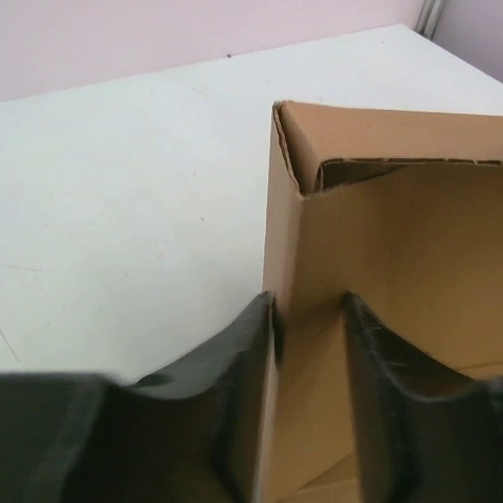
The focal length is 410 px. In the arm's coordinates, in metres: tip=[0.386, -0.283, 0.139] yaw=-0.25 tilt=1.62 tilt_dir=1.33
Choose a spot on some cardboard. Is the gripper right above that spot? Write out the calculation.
Cardboard: at (462, 236)
Going straight down, the gripper lands at: (306, 303)
Gap right in the picture: about 0.064 m
Gap up in the picture: about 0.035 m
Picture right, in the arm's axes = (cos(yaw), sin(yaw)) = (cos(-0.25), sin(-0.25)) = (0.969, -0.247)
Picture up, in the arm's axes = (-sin(yaw), cos(yaw)) = (0.247, 0.969)
Move = gap right * picture right + gap up * picture up = 0.064 * (0.969, -0.247) + 0.035 * (0.247, 0.969) = (0.071, 0.018) m
Goal = tip + move = (0.386, -0.283) + (0.071, 0.018) = (0.457, -0.265) m
Length of the move = sqrt(0.071^2 + 0.018^2) = 0.073 m
Lined up (within 0.02 m)? 0.073 >= 0.02, so no
